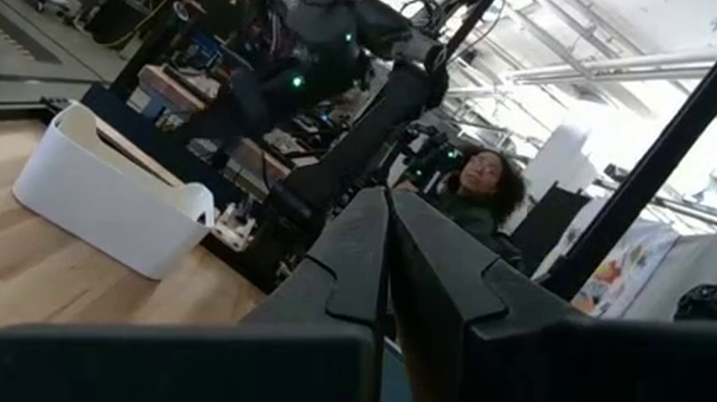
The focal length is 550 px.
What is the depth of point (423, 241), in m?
0.080
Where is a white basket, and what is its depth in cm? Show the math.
Position in the image: (81, 185)
Endpoints: (40, 146), (191, 247)
Apparent size = √((191 − 40)² + (247 − 146)²) = 182 px
Actual size ≈ 17.7 cm
Distance = focal length × actual size / apparent size = 550 × 17.7 / 182 = 53.5 cm
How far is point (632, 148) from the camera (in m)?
4.496
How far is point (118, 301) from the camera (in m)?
0.500
